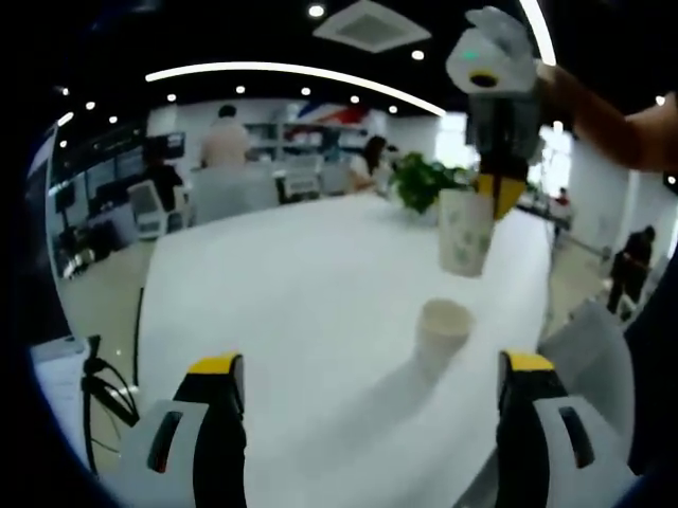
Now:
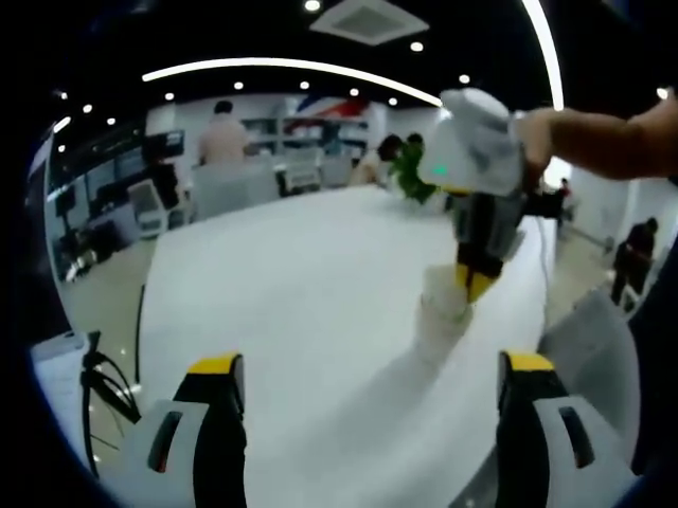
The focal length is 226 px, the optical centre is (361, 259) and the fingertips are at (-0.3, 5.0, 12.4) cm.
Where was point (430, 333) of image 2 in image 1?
[432, 343]
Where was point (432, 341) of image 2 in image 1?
[434, 350]
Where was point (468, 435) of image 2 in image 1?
[469, 440]
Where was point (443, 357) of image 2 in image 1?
[444, 366]
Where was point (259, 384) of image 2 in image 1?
[258, 388]
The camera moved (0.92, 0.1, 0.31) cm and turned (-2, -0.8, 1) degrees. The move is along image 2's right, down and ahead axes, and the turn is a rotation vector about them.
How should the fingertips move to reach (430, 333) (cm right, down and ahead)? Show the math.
Match in image 1: (432, 343)
Lens distortion: small
With the camera's turn undone = (432, 343) rotated by (2, 0.8, -1) degrees = (436, 333)
Parallax in x = 436 - 430 = 6 px, too small to triangulate
Depth ~ 25.2 cm
Right of the camera ~ 8.3 cm
Down from the camera ~ 8.9 cm
From the fingertips = (right, down, depth) - fingertips = (8.3, 8.9, 25.2) - (-0.3, 5.0, 12.4) = (8.6, 3.9, 12.8) cm
Would closing now pinch that exact spot? no
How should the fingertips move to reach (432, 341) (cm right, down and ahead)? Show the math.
Match in image 1: (434, 350)
Lens distortion: small
With the camera's turn undone = (434, 350) rotated by (2, 0.8, -1) degrees = (438, 340)
Parallax in x = 438 - 432 = 6 px, too small to triangulate
Depth ~ 25.7 cm
Right of the camera ~ 8.8 cm
Down from the camera ~ 10.0 cm
From the fingertips = (right, down, depth) - fingertips = (8.8, 10.0, 25.7) - (-0.3, 5.0, 12.4) = (9.1, 5.0, 13.3) cm
Would closing now pinch that exact spot? no
